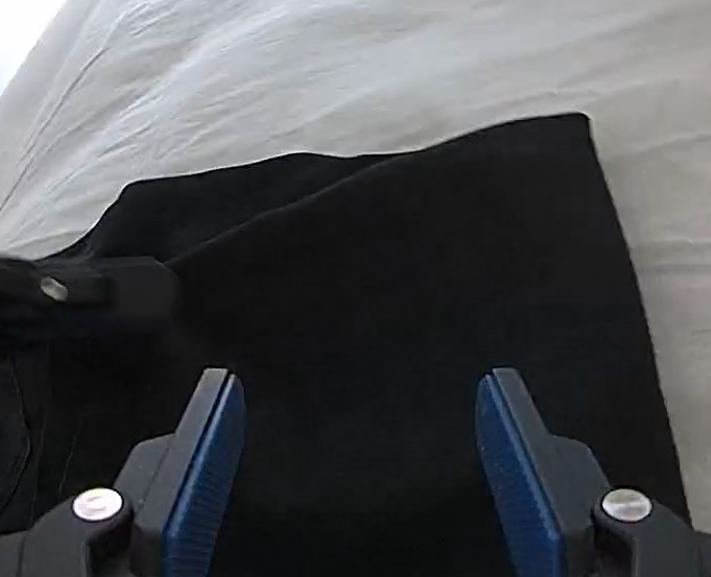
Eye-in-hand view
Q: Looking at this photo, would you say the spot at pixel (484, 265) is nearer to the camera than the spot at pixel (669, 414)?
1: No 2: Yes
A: 1
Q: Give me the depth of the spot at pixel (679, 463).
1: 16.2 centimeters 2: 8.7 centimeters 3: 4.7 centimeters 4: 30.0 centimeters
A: 1
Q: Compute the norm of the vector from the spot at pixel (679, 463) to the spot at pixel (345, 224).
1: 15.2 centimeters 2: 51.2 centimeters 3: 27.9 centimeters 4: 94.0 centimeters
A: 1
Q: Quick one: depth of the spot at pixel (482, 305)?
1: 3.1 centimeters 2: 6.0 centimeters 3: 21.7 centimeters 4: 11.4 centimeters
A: 3
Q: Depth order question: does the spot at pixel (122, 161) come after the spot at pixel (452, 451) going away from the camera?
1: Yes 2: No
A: 1
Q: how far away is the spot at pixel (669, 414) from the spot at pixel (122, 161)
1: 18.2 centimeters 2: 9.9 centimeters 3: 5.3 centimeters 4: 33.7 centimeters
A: 4
